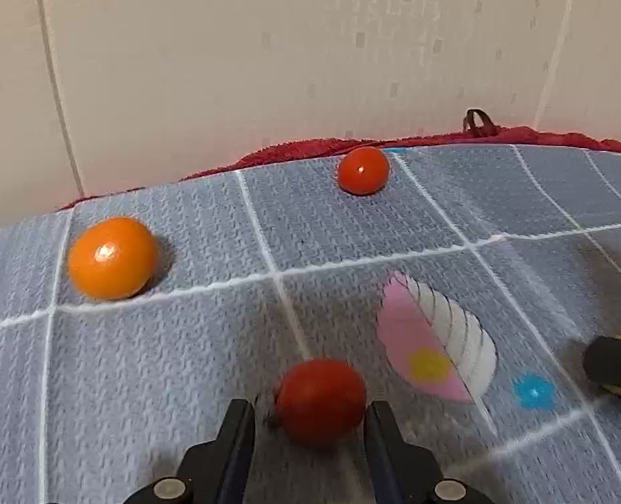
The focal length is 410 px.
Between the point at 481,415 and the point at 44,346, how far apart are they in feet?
0.588

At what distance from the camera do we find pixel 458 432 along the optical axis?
130 millimetres

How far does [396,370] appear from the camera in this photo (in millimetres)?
149

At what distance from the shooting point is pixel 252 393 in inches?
5.43

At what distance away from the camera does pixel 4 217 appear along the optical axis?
0.237m

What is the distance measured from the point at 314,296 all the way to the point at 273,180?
93 mm

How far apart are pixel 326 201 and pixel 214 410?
0.442 feet

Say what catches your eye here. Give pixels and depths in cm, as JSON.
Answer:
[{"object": "small red fruit", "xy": [363, 171], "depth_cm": 22.7}, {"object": "grey checked mat", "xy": [150, 372], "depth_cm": 14.1}, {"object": "orange fruit", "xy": [112, 257], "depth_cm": 15.3}, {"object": "dark red fruit", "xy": [322, 400], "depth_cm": 11.4}, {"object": "red towel", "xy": [443, 141], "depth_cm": 30.1}]

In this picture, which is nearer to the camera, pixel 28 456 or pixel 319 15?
pixel 28 456

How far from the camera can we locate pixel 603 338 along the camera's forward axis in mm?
134

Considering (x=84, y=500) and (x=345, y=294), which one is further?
(x=345, y=294)

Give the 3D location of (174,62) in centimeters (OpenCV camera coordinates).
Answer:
(-8.3, -12.0, 22.4)

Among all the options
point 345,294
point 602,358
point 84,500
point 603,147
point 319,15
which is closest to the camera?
point 84,500

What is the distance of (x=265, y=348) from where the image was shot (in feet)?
0.504

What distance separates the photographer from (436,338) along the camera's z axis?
0.162m

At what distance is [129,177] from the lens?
0.262 metres

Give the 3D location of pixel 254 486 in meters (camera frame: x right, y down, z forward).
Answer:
(-0.018, 0.073, 0.113)

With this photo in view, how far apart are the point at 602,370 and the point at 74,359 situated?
0.212 metres
